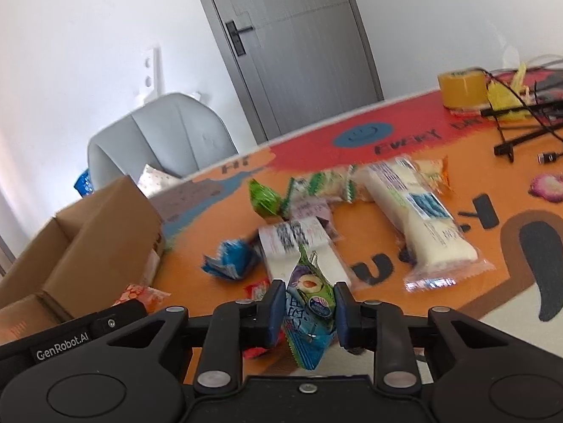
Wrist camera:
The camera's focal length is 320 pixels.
Question: Counting sideways only, which of the long white packet seen at <418, 212> or the green packet seen at <264, 197> sits farther from the left side of the frame?
Answer: The long white packet

Question: Moving from the green packet seen at <264, 197> to the long white packet seen at <418, 212>, does the horizontal pixel coordinate increase?
Answer: Yes

Question: Which of the tape roll or the long white packet seen at <418, 212> would a ball rolled straight from the camera at constant speed take longer to hit, if aimed at each in turn?
Answer: The tape roll

Question: Turning the picture 90 degrees clockwise into portrait, which half would hold the tape roll, the top or bottom?
Answer: Bottom

Question: If a function returns true when its first argument is nearer the camera, does `check(the long white packet seen at <418, 212>, the tape roll)` return true?
Answer: Yes

